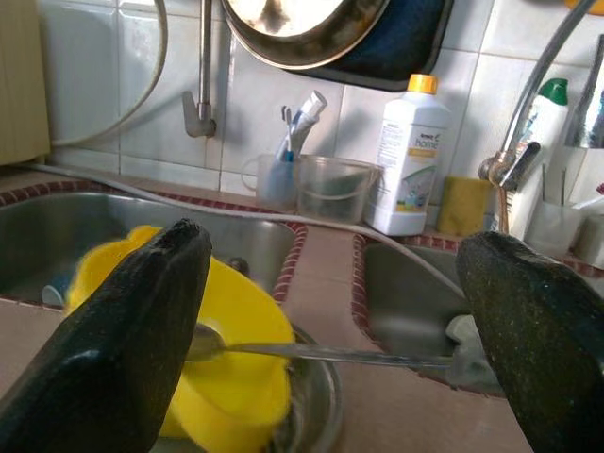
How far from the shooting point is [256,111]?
0.63 meters

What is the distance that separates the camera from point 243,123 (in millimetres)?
641

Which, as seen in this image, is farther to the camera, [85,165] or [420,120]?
[85,165]

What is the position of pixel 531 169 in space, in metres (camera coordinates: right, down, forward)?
(0.333, -0.077, 0.544)

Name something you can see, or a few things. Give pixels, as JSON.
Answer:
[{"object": "spoon", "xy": [321, 355]}]

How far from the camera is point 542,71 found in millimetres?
523

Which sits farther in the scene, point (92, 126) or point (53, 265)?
point (92, 126)

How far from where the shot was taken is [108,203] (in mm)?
610

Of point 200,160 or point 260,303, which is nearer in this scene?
point 260,303

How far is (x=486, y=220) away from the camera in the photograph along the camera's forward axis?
61.4 centimetres

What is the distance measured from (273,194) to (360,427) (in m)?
0.42

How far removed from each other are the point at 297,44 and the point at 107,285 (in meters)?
0.54

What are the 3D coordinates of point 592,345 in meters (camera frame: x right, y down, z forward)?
(0.044, 0.019, 0.057)

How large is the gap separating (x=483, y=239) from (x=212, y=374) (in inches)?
5.95

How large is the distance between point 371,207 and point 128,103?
454 millimetres

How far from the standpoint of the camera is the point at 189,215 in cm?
59.6

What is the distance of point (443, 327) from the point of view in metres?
0.59

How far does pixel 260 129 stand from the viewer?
2.101ft
